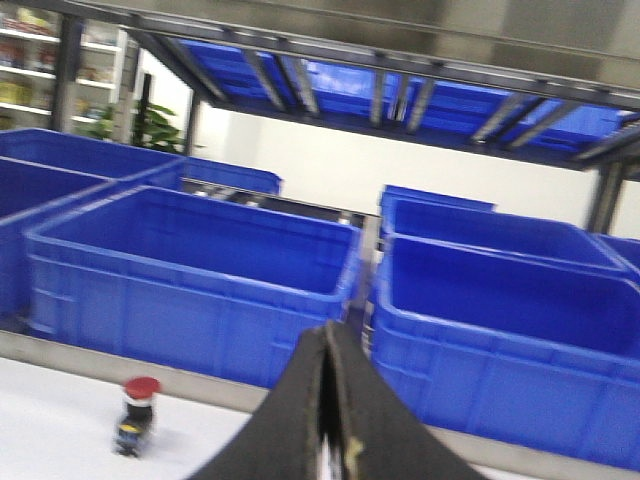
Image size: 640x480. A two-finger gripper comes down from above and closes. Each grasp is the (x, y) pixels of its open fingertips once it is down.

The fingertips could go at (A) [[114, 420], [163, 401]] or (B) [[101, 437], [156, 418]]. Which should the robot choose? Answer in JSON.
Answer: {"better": "A", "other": "finger_hits_object"}

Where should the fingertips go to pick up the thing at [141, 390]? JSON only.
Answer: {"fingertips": [[110, 411], [167, 411]]}

